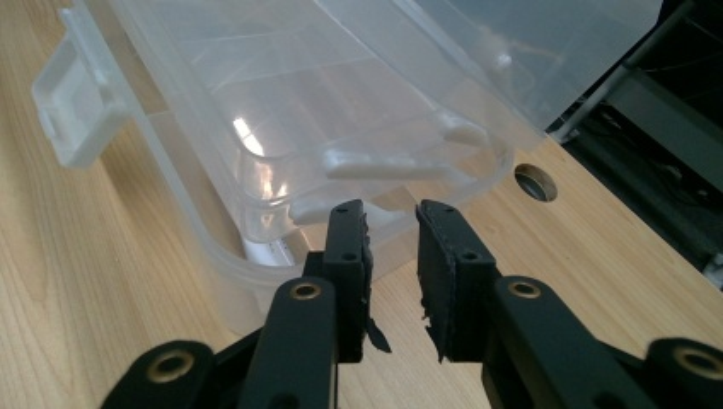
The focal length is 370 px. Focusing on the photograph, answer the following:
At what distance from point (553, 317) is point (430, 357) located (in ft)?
0.648

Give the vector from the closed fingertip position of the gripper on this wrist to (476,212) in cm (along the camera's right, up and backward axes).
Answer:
(9.4, 0.0, -21.7)

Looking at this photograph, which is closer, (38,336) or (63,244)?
(38,336)

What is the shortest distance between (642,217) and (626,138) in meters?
0.486

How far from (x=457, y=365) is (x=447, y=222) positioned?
188 millimetres

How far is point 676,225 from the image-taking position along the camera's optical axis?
152.0cm

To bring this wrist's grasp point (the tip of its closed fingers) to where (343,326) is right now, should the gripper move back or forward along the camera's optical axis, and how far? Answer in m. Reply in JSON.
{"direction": "back", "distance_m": 0.034}

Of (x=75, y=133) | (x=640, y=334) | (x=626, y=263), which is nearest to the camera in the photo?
(x=75, y=133)

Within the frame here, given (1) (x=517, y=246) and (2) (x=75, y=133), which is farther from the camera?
(1) (x=517, y=246)

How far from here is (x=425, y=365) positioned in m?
0.237

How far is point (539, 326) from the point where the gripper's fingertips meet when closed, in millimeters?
58

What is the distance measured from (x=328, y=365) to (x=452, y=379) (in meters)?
0.215

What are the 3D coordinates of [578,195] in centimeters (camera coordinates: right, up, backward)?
(22.7, 1.0, -38.3)

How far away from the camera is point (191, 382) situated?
0.171 feet

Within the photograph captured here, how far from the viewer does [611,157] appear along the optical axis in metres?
1.687

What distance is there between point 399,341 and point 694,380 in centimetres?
20.1

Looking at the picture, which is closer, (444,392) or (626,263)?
(444,392)

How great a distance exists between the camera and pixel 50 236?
0.719 ft

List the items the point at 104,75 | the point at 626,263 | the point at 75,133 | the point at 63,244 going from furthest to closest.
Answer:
the point at 626,263 → the point at 63,244 → the point at 75,133 → the point at 104,75

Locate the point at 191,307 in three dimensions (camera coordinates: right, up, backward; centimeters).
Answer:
(-10.0, -6.1, -21.9)

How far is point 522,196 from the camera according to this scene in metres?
0.357

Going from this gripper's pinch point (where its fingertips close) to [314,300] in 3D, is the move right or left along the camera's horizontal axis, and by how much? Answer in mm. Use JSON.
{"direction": "left", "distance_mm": 17}

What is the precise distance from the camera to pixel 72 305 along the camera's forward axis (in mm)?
202

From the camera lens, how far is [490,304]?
7.0 cm

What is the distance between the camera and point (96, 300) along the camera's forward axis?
8.14 inches

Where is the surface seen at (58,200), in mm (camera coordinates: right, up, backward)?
(-191, 3, -233)

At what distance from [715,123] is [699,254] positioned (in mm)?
524
